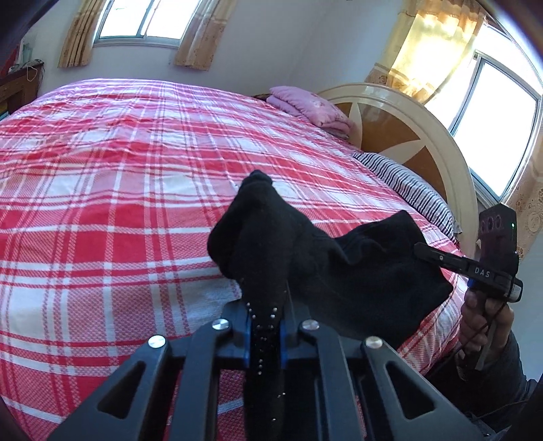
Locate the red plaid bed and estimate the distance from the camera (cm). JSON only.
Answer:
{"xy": [118, 189], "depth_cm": 19.4}

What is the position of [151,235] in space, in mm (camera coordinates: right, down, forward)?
(-107, 4, 176)

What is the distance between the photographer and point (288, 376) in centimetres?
7.8

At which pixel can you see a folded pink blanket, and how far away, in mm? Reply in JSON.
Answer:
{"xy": [305, 108], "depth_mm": 1102}

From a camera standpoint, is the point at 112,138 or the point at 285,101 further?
the point at 285,101

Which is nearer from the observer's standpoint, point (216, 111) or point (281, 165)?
point (281, 165)

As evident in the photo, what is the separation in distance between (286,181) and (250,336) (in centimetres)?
32.0

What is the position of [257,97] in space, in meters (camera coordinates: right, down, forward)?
(-0.064, -1.233, 1.625)

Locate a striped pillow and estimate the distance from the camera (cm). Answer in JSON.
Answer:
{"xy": [407, 183], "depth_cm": 74.0}

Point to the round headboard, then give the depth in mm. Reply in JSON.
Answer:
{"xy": [407, 122], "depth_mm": 927}

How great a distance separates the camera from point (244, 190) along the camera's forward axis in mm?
117

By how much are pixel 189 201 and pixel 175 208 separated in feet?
0.074

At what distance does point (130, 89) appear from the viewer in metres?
0.553

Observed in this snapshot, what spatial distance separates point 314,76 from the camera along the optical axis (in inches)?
62.37

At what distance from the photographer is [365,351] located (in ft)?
0.198

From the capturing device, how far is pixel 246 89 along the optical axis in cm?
185.3

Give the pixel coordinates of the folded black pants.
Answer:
(319,257)

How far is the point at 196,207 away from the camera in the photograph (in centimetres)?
23.0

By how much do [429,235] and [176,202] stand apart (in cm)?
59.9

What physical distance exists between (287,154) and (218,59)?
189.5 cm

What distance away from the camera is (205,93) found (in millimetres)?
863

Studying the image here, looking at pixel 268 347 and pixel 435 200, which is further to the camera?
pixel 435 200
